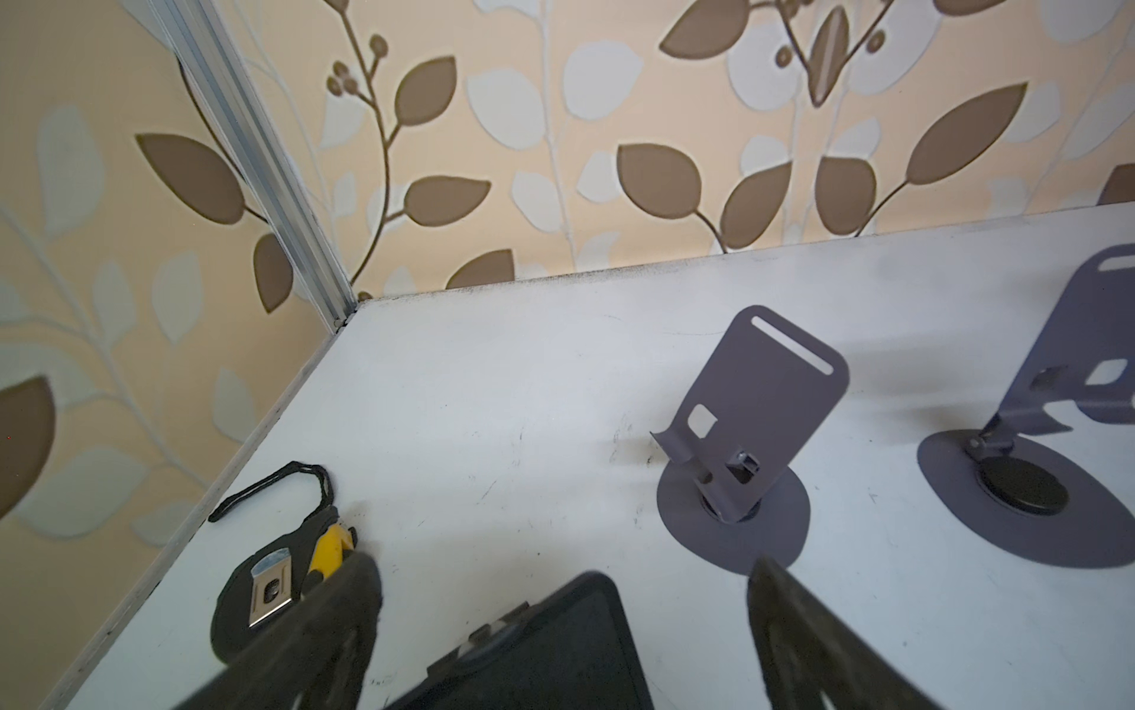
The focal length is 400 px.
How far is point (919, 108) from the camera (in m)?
0.423
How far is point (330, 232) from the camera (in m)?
0.497
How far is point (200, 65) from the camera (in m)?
0.375
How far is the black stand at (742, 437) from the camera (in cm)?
20.2
